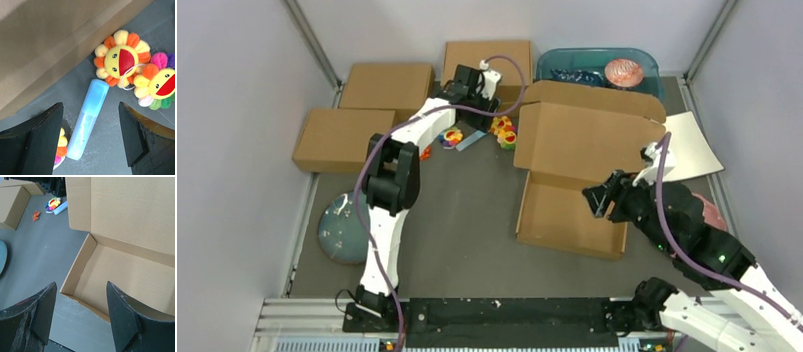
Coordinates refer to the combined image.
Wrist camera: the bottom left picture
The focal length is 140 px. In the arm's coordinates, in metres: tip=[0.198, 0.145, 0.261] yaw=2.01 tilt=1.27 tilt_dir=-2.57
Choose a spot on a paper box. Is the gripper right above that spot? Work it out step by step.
Paper box: at (128, 275)
Where the gripper would land: (122, 306)
Offset right in the picture ≈ 0.025 m
Offset up in the picture ≈ 0.078 m
Picture right, in the arm's axes = (cos(yaw), sin(yaw)) = (cos(2.01), sin(2.01)) = (-0.425, 0.905)
Picture up, in the arm's axes = (-sin(yaw), cos(yaw)) = (-0.905, -0.425)
Move = offset right × picture right + offset up × picture up = 0.025 × (-0.425, 0.905) + 0.078 × (-0.905, -0.425) = (-0.081, -0.011) m
Goal = tip + move = (0.198, 0.145) + (-0.081, -0.011) = (0.117, 0.134) m
Length of the move = √((-0.081)² + (-0.011)²) = 0.082 m
Lined up (within 0.02 m)? 0.082 ≥ 0.02, so no
